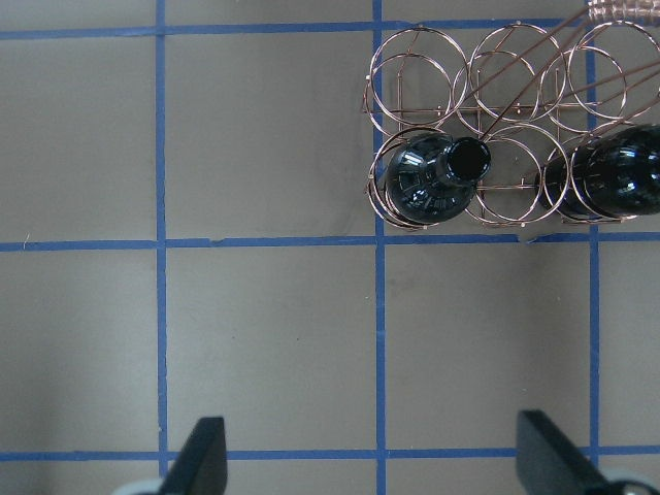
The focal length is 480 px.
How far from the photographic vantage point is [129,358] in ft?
1.755

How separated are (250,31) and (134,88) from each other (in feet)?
0.472

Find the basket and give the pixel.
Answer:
(505, 123)

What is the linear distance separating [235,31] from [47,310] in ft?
1.240

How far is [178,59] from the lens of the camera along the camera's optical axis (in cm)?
53.1

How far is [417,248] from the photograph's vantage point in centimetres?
53.1

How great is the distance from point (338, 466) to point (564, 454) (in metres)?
0.464

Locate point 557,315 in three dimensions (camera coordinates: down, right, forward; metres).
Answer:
(0.079, 0.246, 0.530)

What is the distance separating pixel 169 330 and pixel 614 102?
1.829 feet

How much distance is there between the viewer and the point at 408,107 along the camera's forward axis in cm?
53.0

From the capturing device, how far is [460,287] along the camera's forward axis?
0.531 meters

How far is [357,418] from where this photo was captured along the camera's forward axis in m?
0.534

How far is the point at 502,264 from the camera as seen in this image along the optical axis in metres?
0.530

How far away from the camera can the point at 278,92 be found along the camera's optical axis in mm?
531

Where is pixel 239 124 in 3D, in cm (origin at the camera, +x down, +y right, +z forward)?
(-13.4, -10.8, 53.2)
